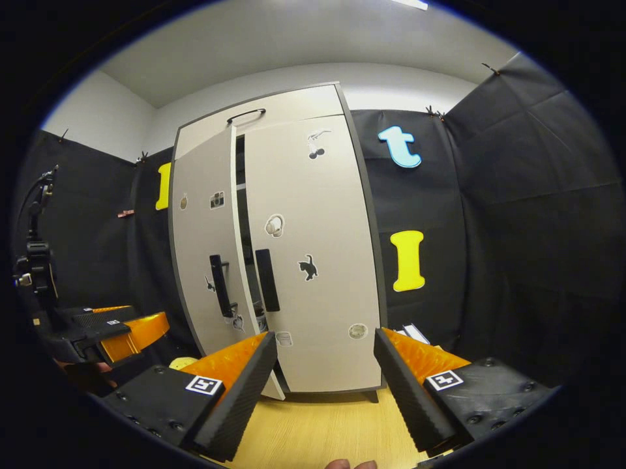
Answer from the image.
| depth reading for the spot at pixel x=323, y=337 | 423 millimeters |
| est. distance the spot at pixel x=488, y=262 to the spot at pixel x=315, y=267 | 889 millimeters |
| proximity winner the spot at pixel x=477, y=189 vs the spot at pixel x=325, y=325 | the spot at pixel x=325, y=325 |
| the spot at pixel x=488, y=262 observed depth | 730 millimeters |
| the spot at pixel x=386, y=260 distance from lens | 920 millimeters |
